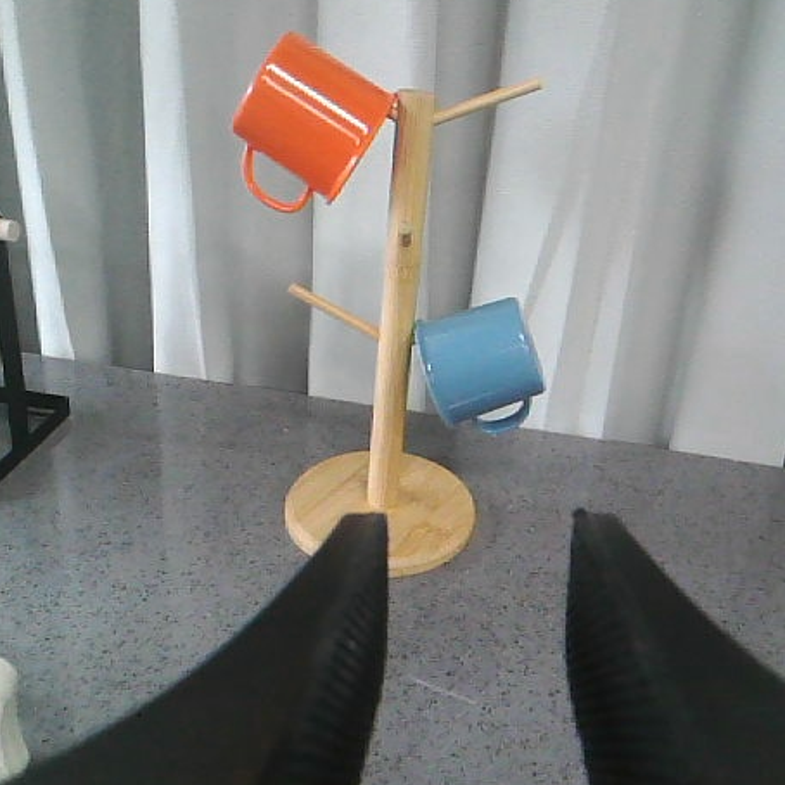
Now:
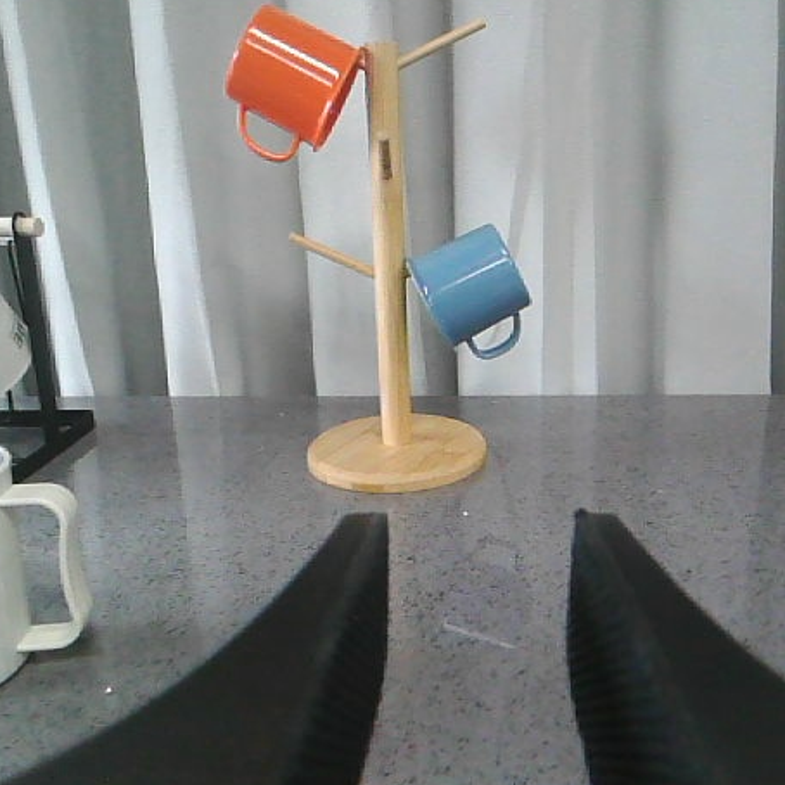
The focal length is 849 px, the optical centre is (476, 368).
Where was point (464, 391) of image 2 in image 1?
hidden
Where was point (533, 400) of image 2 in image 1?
[532, 437]
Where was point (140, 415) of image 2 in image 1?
[119, 402]
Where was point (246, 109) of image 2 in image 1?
[253, 149]
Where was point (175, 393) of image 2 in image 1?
[159, 368]
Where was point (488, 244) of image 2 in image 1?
[503, 325]
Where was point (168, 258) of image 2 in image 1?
[162, 234]
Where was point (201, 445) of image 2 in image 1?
[178, 462]
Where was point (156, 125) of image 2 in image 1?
[157, 93]
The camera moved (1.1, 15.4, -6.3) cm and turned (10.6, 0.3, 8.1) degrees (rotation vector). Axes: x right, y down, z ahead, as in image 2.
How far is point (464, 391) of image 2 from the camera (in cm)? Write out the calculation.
Same point in image 1: hidden, so can't triangulate
Depth ≈ 77.9 cm
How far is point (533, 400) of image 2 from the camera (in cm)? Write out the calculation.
Same point in image 1: (532, 437)
Lens distortion: small
With the camera's turn undone = (532, 437) rotated by (-10.6, -0.3, -8.1) degrees = (550, 590)
Parallax in y = 590 − 400 = 190 px
Pixels from centre = 590 − 368 = 222 px
Depth = (focal length × move down − pixels from centre × move ahead) / parallax = (849 × 15.4 − 222 × (-6.3)) / 190 = (13074.6 − (-1398.6)) / 190 = 14473.2 / 190 = 76.2 cm
